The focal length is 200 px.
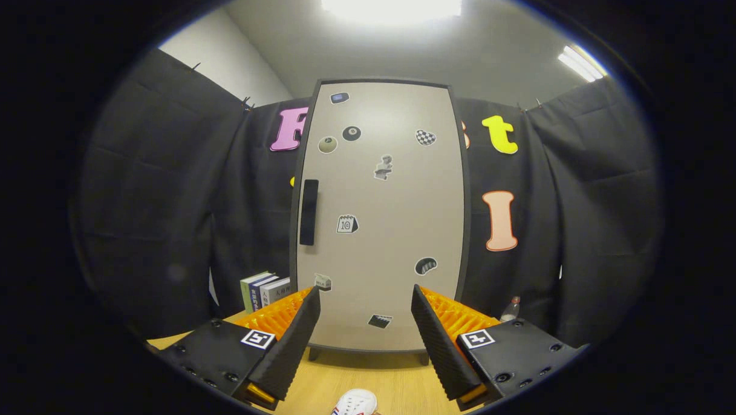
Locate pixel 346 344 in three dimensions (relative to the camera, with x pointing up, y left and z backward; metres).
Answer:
(-0.386, 0.054, -0.376)

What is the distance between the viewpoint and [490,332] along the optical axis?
63 millimetres

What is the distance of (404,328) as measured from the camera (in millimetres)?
372

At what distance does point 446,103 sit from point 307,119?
362mm

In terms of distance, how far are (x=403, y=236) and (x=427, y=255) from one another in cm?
7.1

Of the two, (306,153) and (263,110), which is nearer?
(306,153)

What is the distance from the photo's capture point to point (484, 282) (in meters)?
0.714

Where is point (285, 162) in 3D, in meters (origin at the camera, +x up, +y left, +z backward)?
(0.265, 0.417, -0.923)

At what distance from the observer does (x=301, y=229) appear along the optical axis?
1.300 feet

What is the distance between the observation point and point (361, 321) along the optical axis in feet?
1.256

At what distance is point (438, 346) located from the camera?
0.075 metres

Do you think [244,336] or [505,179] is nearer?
[244,336]

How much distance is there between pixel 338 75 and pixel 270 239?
10.461ft

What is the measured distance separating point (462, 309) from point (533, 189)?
3.143 ft

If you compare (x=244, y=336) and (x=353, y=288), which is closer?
(x=244, y=336)

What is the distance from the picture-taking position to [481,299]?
2.293ft

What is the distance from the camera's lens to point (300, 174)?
421mm
